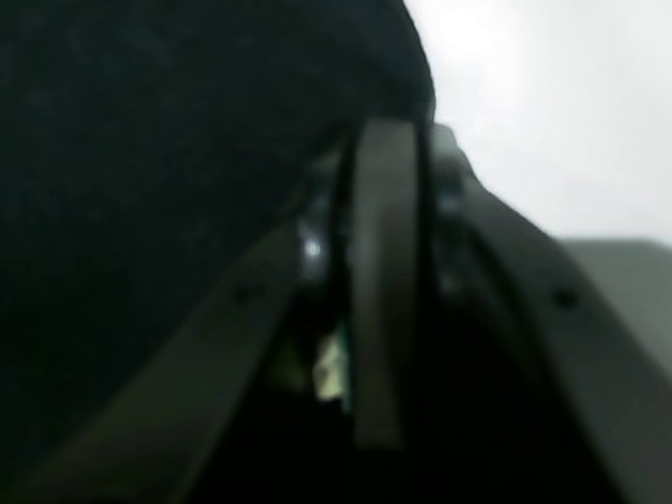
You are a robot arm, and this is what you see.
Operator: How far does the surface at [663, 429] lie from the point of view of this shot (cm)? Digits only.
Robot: 6.3
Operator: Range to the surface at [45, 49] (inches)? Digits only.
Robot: 6.0
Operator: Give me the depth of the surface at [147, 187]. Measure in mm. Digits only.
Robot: 147
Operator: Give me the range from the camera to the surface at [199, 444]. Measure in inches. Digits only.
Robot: 2.6
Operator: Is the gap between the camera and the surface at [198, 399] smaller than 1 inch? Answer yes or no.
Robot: no
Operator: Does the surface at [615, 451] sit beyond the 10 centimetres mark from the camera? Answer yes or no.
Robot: no
